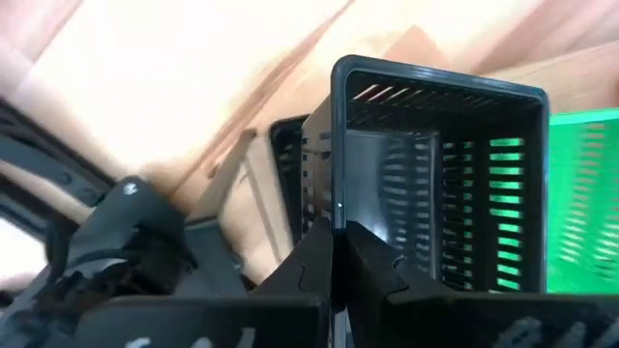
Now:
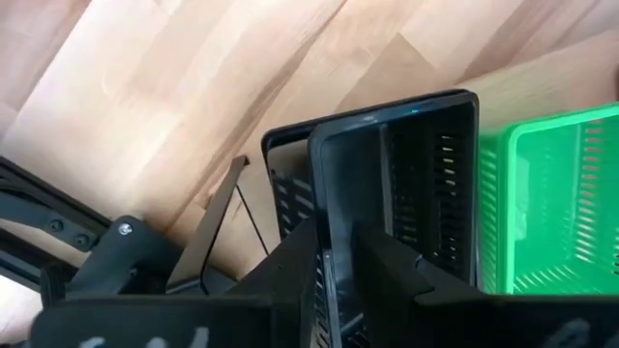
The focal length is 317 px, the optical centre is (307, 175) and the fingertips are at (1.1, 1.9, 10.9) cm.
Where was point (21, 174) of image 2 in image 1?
[30, 123]
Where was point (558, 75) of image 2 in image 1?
[565, 78]
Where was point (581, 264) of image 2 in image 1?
[567, 264]
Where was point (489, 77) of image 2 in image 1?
[500, 74]
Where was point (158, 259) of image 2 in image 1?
[160, 221]
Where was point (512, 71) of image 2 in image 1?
[521, 70]
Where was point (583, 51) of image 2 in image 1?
[591, 57]
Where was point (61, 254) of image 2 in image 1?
[63, 208]
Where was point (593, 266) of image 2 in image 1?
[578, 266]
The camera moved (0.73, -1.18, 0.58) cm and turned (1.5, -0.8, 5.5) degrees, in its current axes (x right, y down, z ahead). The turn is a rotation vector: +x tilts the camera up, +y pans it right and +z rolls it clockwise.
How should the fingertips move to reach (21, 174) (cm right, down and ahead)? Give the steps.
In image 1: (30, 123)
Lens distortion: small
Corrected for the turn = (30, 123) rotated by (-1.5, 0.8, -5.5) degrees = (35, 158)
Parallax in y = 158 − 174 = -16 px
Pixels from centre = 158 − 175 = -17 px
Depth = (focal length × move down − pixels from centre × move ahead) ÷ parallax = (317 × (-1.18) − (-17) × 0.58) ÷ (-16) = (-374.06 − (-9.86)) ÷ (-16) = -364.2 ÷ (-16) = 22.8 cm
Right of the camera ≈ -20.8 cm
Down from the camera ≈ -0.1 cm
From the fingertips = (right, down, depth) − fingertips = (-20.8, -0.1, 22.8) − (1.1, 1.9, 10.9) = (-21.9, -2.0, 11.9) cm
Would the fingertips close on that exact spot? no
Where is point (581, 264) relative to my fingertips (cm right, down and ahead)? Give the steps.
In image 1: (567, 264)
Lens distortion: small
Corrected for the turn = (567, 264) rotated by (-1.5, 0.8, -5.5) degrees = (584, 248)
Parallax in y = 248 − 264 = -16 px
Pixels from centre = 248 − 175 = 73 px
Depth = (focal length × move down − pixels from centre × move ahead) ÷ parallax = (317 × (-1.18) − 73 × 0.58) ÷ (-16) = (-374.06 − 42.34) ÷ (-16) = -416.4 ÷ (-16) = 26.0 cm
Right of the camera ≈ 22.8 cm
Down from the camera ≈ 7.4 cm
From the fingertips = (right, down, depth) − fingertips = (22.8, 7.4, 26.0) − (1.1, 1.9, 10.9) = (21.7, 5.5, 15.1) cm
Would the fingertips close on that exact spot? no
